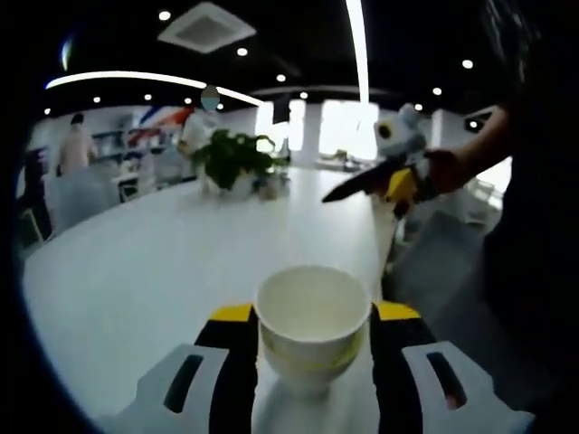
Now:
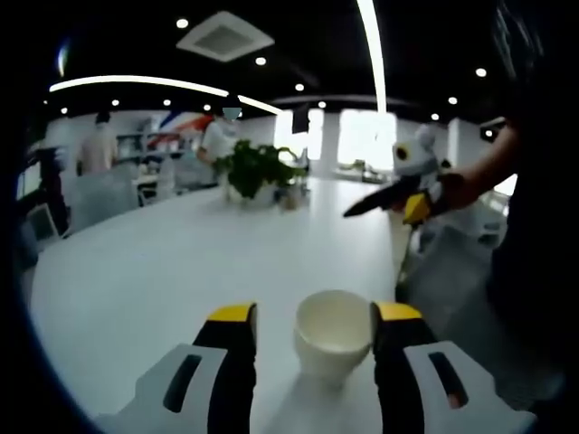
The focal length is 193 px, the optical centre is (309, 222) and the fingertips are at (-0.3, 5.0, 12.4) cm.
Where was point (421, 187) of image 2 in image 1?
[406, 163]
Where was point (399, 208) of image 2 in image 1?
[383, 192]
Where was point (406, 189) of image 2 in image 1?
[390, 170]
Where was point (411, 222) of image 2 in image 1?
[395, 203]
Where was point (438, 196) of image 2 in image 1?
[426, 173]
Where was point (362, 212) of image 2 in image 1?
[343, 197]
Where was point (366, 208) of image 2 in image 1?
[348, 192]
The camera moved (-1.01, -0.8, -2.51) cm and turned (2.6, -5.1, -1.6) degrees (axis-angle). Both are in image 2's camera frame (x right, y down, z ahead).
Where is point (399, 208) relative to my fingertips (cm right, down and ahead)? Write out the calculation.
In image 1: (383, 192)
Lens distortion: small
Corrected for the turn = (383, 192) rotated by (-2.6, 5.1, 1.6) degrees = (404, 202)
Shift in y = 202 - 208 = -6 px, too small to triangulate
Estimated depth ~ 31.6 cm
Right of the camera ~ 16.0 cm
Down from the camera ~ -2.5 cm
From the fingertips = (right, down, depth) - fingertips = (16.0, -2.5, 31.6) - (-0.3, 5.0, 12.4) = (16.3, -7.5, 19.2) cm
If I closed now, would that point be between the fingertips? no
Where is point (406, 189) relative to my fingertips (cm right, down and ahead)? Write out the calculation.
In image 1: (390, 170)
Lens distortion: small
Corrected for the turn = (390, 170) rotated by (-2.6, 5.1, 1.6) degrees = (411, 180)
Shift in y = 180 - 189 = -9 px, too small to triangulate
Estimated depth ~ 30.2 cm
Right of the camera ~ 16.9 cm
Down from the camera ~ -5.8 cm
From the fingertips = (right, down, depth) - fingertips = (16.9, -5.8, 30.2) - (-0.3, 5.0, 12.4) = (17.2, -10.8, 17.8) cm
If I closed now, would that point be between the fingertips? no
